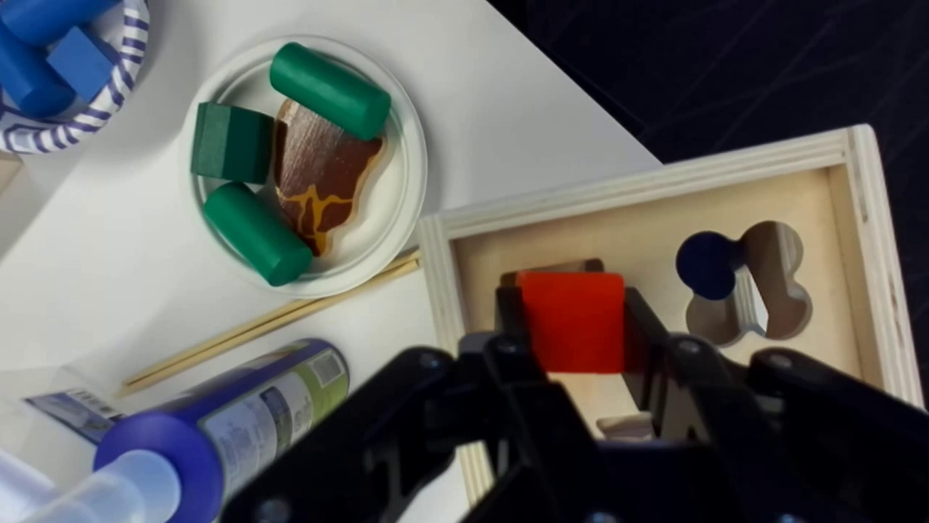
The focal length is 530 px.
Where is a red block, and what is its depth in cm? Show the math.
Location: (572, 300)
Edge pixels: (569, 372), (571, 273)
Apparent span = √((571 - 569)² + (372 - 273)²) = 99 px
Physical span ≈ 3.0 cm
Depth = focal length · physical span / apparent span = 530 · 3.0 / 99 = 16.1 cm
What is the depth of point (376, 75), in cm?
29.8
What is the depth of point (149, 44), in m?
0.333
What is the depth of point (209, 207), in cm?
30.0
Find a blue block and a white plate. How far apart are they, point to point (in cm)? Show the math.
Blue block: pixel (82, 59), depth ≈ 31.8 cm
White plate: pixel (369, 240), depth ≈ 31.4 cm
Difference in the image plane ≈ 20.3 cm
Depth difference = 31.8 - 31.4 = 0.4 cm
Total distance = √(difference in the image plane² + depth difference²) = √(20.3² + 0.4²) = 20.3 cm
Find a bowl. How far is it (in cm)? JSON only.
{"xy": [33, 135], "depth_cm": 30.4}
